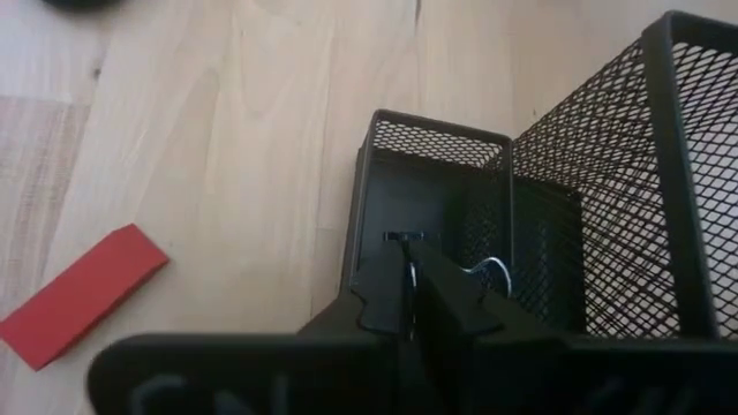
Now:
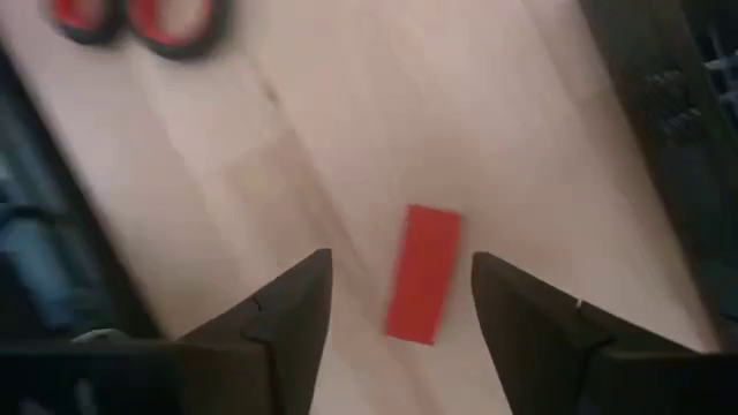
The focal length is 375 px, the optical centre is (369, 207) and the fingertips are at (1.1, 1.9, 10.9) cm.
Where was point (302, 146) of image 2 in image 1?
[85, 122]
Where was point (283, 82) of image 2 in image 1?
[113, 70]
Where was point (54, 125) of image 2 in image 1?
out of view
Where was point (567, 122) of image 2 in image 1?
[301, 240]
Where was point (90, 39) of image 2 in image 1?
out of view
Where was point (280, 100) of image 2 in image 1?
[98, 79]
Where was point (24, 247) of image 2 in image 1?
out of view
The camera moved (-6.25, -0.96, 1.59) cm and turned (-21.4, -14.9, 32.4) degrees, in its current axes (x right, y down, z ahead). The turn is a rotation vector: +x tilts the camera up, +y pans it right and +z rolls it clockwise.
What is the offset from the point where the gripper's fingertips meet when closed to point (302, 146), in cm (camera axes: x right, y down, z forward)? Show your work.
Match in image 1: (85, 122)
Lens distortion: small
With the camera's turn undone = (85, 122) rotated by (21.4, 14.9, -32.4) degrees = (161, 128)
Disparity in x = 161 - 302 = -141 px
Pixels from centre = 161 - 369 = -208 px
Depth = (focal length * move right - pixels from centre * move ahead) / disparity = (375 * (-6.25) - (-208) * 1.59) / (-141) = (-2343.75 - (-330.72)) / (-141) = -2013.03 / (-141) = 14.3 cm
Right of the camera = (x - centre x) * depth / focal length = (302 - 369) * 14.3 / 375 = -2.6 cm
Down from the camera = (y - centre y) * depth / focal length = (146 - 207) * 14.3 / 375 = -2.3 cm
From the fingertips = (right, down, depth) - fingertips = (-2.6, -2.3, 14.3) - (1.1, 1.9, 10.9) = (-3.7, -4.2, 3.4) cm
Is that point where the fingertips would close? no
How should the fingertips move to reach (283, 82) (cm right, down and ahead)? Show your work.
Match in image 1: (113, 70)
Lens distortion: small
With the camera's turn undone = (113, 70) rotated by (21.4, 14.9, -32.4) degrees = (142, 71)
Disparity in x = 142 - 283 = -141 px
Pixels from centre = 142 - 369 = -227 px
Depth = (focal length * move right - pixels from centre * move ahead) / disparity = (375 * (-6.25) - (-227) * 1.59) / (-141) = (-2343.75 - (-360.93)) / (-141) = -1982.82 / (-141) = 14.1 cm
Right of the camera = (x - centre x) * depth / focal length = (283 - 369) * 14.1 / 375 = -3.2 cm
Down from the camera = (y - centre y) * depth / focal length = (82 - 207) * 14.1 / 375 = -4.7 cm
From the fingertips = (right, down, depth) - fingertips = (-3.2, -4.7, 14.1) - (1.1, 1.9, 10.9) = (-4.3, -6.6, 3.2) cm
Is that point where the fingertips would close? no
